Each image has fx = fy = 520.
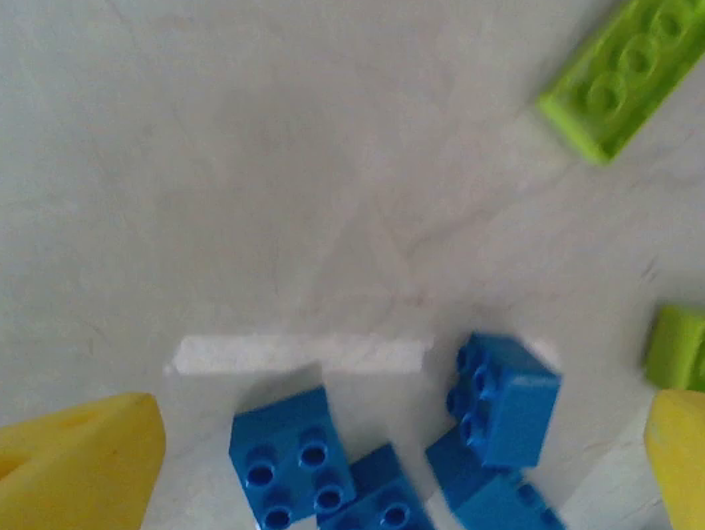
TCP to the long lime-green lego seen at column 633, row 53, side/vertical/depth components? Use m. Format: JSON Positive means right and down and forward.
{"right_m": 0.075, "down_m": -0.047, "forward_m": 0.107}
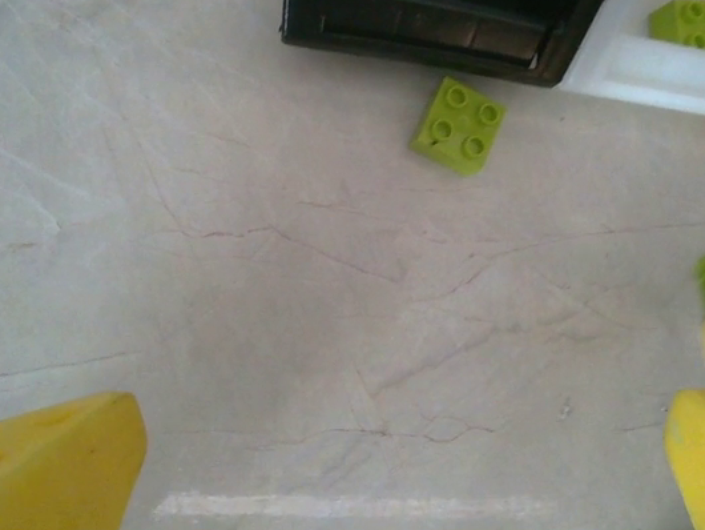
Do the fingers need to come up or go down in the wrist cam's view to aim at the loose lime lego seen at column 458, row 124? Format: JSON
{"answer": "up"}
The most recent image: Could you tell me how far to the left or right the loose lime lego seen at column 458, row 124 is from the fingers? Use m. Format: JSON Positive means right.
{"right_m": 0.025}
